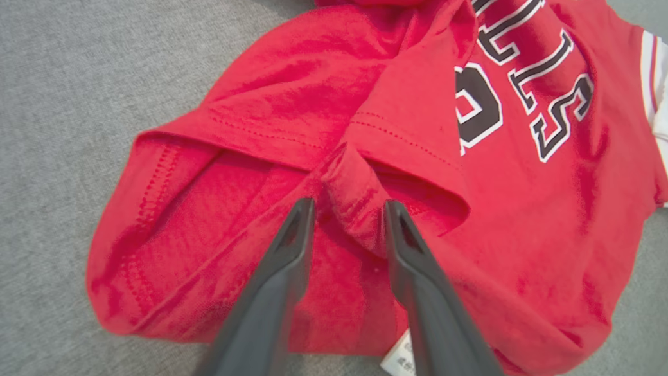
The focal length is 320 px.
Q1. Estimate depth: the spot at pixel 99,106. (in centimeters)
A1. Its depth is about 12cm.

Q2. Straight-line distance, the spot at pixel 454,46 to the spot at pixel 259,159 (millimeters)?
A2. Somewhere around 111mm.

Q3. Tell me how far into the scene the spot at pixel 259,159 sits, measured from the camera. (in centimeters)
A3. Its depth is about 12cm.

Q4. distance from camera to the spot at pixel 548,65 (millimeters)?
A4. Around 165mm.

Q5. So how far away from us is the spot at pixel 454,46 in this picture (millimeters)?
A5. It's 155mm away.

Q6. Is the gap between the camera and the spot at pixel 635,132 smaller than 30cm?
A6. yes

